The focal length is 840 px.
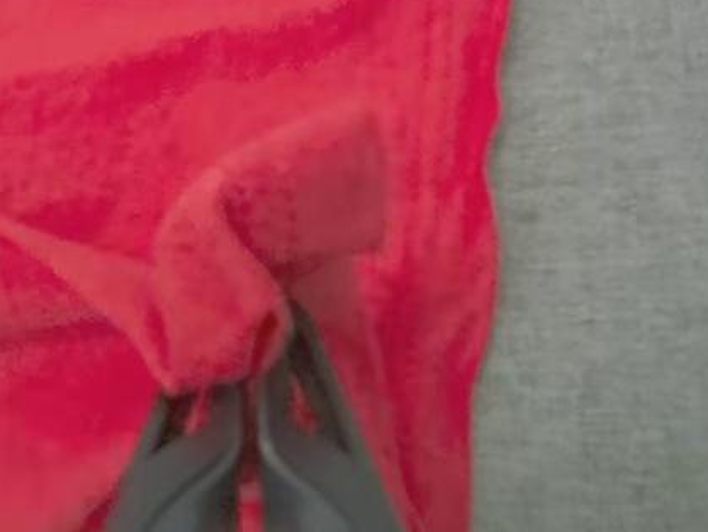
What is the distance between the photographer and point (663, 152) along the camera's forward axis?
15.8cm

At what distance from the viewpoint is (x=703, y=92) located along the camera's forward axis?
0.16m

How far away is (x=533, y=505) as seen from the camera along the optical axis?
0.452 ft

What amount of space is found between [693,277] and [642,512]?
0.04 m

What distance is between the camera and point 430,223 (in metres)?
0.15

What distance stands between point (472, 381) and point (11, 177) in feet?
0.33

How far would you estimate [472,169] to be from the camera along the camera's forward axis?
156 millimetres

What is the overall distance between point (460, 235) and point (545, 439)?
3.7 centimetres

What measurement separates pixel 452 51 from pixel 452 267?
4.5 cm

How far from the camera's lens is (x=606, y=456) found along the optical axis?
5.49 inches

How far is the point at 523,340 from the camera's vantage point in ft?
0.48

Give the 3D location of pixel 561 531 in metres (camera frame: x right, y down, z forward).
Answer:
(0.032, 0.042, 0.136)

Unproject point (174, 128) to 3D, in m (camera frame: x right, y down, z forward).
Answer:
(-0.036, -0.028, 0.166)

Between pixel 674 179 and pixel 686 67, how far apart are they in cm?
2.4

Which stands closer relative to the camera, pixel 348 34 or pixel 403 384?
pixel 403 384

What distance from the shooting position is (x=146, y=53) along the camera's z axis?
171 millimetres

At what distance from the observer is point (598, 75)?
16.5cm

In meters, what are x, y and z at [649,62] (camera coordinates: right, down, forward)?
(0.055, -0.038, 0.165)
